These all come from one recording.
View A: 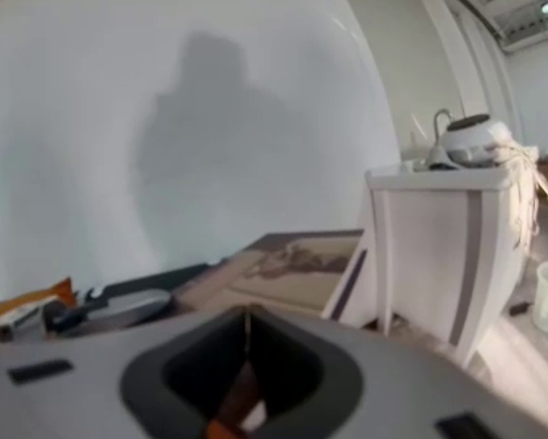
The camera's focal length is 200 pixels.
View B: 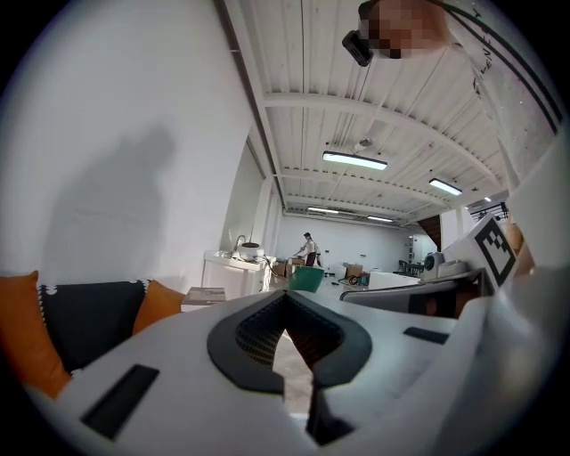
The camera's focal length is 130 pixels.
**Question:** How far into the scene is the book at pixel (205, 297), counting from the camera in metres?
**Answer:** 0.434 metres

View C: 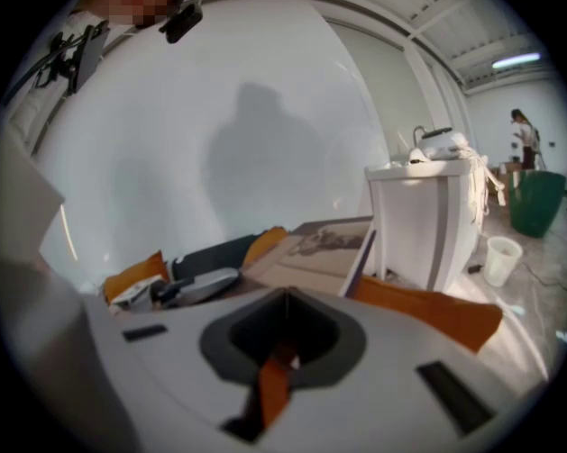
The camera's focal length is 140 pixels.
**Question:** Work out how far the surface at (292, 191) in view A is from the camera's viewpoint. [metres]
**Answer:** 0.679 metres

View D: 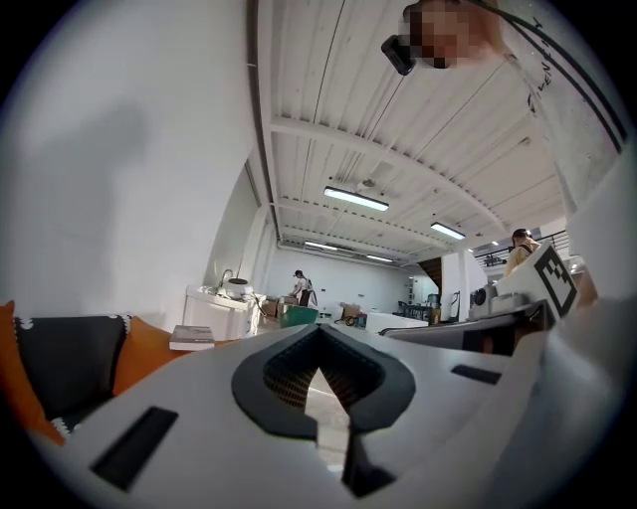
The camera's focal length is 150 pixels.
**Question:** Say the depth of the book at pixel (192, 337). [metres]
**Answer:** 0.399 metres

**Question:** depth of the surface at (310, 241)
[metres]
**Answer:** 4.812 metres

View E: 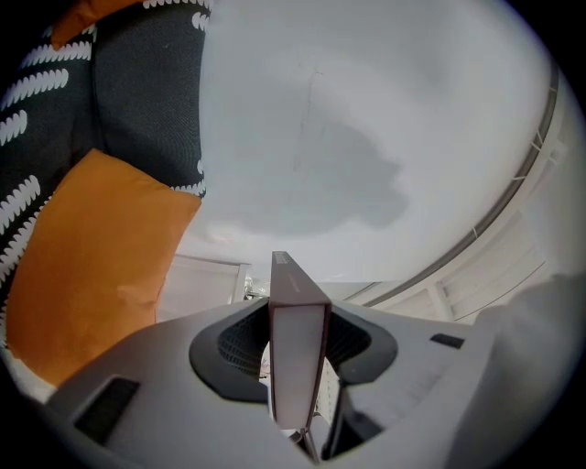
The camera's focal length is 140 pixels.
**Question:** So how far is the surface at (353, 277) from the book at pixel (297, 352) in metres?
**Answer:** 1.222 metres

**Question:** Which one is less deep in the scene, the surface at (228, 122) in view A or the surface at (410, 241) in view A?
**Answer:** the surface at (228, 122) in view A

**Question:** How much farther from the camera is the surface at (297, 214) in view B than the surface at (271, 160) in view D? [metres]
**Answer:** 2.857 metres

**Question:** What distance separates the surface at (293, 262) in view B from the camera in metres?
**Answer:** 4.133 metres

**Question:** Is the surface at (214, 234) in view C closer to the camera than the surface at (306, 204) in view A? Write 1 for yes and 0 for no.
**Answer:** 1

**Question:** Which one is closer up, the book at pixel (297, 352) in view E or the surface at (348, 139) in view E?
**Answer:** the book at pixel (297, 352) in view E

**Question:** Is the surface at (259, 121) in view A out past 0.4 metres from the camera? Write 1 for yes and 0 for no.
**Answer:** 1

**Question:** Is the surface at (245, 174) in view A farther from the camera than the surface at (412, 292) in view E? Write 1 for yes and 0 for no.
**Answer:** 0

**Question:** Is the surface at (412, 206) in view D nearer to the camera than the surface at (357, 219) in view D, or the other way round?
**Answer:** the surface at (412, 206) in view D

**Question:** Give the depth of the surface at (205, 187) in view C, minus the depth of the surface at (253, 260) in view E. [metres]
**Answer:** -0.292 metres

